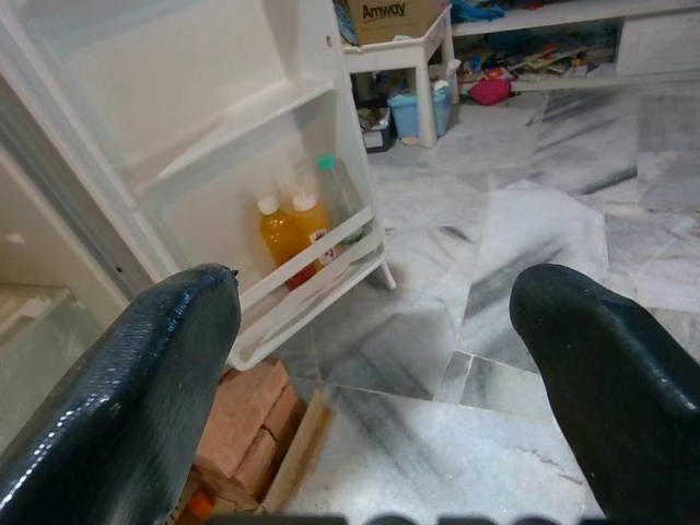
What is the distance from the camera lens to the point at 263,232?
2.299ft

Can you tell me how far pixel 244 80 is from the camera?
63.0 cm

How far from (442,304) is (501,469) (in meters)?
0.408

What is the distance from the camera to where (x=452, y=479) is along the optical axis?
2.575ft

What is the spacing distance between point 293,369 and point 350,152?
0.550 m

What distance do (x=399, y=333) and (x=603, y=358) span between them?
0.996m

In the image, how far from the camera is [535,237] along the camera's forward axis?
1203 mm

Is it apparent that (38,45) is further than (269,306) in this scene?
No

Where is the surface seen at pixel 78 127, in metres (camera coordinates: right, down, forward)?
(-0.290, -0.141, 0.471)

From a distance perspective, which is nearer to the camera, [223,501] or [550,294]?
[550,294]

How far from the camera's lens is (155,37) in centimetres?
54.9

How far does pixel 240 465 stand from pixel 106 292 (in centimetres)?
36.4

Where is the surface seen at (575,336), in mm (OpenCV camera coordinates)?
(40, 13, 79)

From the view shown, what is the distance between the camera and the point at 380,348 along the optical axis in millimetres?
1032

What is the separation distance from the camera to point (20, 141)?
0.484 m

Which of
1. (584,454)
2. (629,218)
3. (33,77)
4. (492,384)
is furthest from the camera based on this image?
(629,218)

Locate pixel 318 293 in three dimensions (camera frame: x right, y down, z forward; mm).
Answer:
(-58, 56, 766)

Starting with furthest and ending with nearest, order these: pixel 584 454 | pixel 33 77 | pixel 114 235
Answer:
1. pixel 114 235
2. pixel 33 77
3. pixel 584 454

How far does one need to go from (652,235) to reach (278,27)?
1.019 metres

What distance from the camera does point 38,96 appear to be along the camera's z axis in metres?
0.437

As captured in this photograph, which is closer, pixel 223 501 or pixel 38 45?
pixel 38 45

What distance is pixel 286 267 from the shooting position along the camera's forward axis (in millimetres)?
705

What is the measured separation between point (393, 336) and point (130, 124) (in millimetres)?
710
